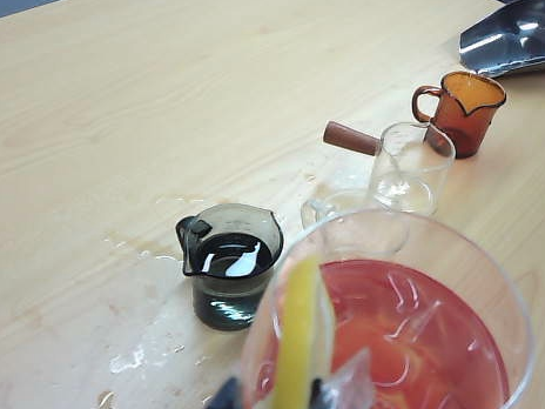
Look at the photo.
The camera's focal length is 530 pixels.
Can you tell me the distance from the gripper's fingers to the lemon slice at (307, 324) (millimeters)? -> The straight-line distance between the gripper tips and the lemon slice at (307, 324) is 15 mm.
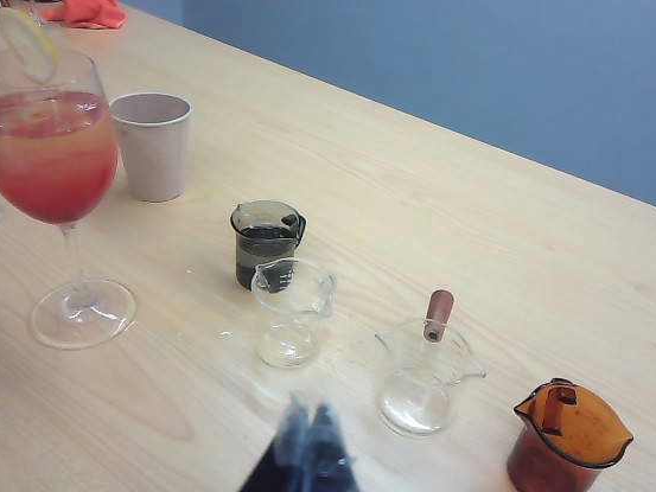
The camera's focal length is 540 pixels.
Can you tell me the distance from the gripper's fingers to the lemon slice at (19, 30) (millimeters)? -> The straight-line distance between the gripper tips and the lemon slice at (19, 30) is 338 mm.
